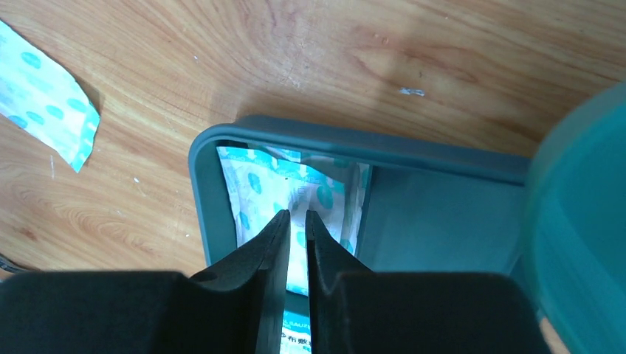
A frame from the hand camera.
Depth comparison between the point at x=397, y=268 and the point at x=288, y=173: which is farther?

The point at x=397, y=268

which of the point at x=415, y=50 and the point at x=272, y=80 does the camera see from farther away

The point at x=272, y=80

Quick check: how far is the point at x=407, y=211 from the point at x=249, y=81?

9.5 centimetres

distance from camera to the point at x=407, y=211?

15.1 centimetres

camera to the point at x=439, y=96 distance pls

12.3 centimetres

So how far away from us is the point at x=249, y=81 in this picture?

14.3 centimetres

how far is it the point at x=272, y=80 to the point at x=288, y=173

4.2 centimetres

